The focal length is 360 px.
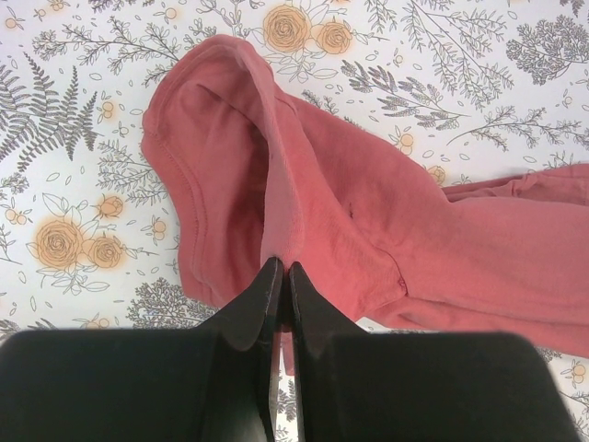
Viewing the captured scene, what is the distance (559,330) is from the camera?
0.282m

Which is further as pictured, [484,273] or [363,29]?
[363,29]

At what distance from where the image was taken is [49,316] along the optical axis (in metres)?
0.309

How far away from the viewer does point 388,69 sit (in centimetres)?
29.8

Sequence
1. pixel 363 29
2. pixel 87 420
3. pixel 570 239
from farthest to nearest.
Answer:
1. pixel 363 29
2. pixel 570 239
3. pixel 87 420

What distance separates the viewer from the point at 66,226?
1.003 ft

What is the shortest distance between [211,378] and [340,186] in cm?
25.4

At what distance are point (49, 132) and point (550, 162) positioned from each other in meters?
0.425

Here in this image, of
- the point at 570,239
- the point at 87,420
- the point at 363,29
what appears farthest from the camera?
the point at 363,29

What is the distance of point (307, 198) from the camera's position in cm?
25.0

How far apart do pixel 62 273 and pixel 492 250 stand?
1.149 feet

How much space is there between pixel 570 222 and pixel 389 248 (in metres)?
0.136

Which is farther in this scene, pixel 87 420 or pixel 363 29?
pixel 363 29

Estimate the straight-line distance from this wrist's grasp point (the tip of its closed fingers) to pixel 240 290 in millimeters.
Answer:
132

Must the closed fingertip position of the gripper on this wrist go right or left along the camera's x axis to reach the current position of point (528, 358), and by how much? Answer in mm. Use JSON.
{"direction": "right", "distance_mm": 23}

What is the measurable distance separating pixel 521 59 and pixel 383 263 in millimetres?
210

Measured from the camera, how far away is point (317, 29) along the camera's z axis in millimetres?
297

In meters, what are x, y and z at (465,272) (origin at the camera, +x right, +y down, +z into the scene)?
(0.135, 0.036, 0.273)

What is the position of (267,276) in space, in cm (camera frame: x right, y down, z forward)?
(-0.7, 1.7, 12.0)

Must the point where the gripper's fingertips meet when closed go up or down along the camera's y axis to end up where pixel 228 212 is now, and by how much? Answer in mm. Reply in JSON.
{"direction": "up", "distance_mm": 27}

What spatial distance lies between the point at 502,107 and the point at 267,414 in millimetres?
326

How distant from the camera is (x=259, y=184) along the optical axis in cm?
28.1

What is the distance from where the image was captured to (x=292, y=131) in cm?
25.8

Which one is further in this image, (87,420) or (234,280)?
(234,280)

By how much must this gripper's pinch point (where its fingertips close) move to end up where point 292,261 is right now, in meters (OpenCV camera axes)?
(0.003, -0.002, 0.006)

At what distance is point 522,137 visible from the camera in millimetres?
300

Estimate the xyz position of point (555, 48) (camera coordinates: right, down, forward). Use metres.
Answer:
(0.223, -0.146, 0.297)
